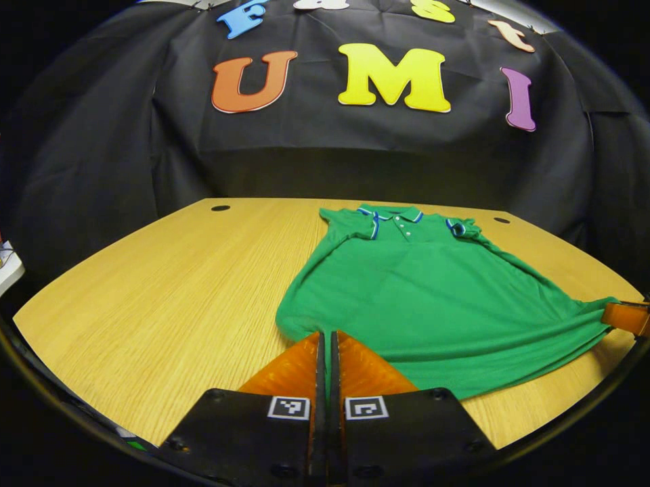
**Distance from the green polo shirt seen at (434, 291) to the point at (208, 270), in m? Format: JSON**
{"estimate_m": 0.289}

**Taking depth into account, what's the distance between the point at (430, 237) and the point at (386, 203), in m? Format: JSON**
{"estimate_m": 0.265}

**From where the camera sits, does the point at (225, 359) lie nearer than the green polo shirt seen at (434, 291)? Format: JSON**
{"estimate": true}

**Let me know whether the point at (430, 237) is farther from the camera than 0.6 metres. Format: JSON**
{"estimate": false}

